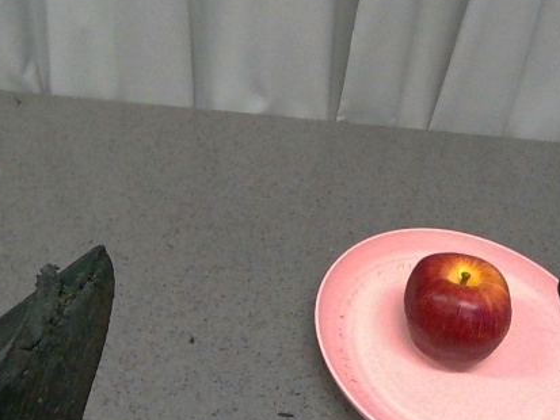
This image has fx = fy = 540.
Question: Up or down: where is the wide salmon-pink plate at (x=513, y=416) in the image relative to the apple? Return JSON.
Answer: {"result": "down"}

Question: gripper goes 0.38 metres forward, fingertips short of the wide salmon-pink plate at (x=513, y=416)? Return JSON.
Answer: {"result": false}

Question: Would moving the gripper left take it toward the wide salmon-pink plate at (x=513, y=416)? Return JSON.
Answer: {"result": false}

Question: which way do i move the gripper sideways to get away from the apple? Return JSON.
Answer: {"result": "left"}

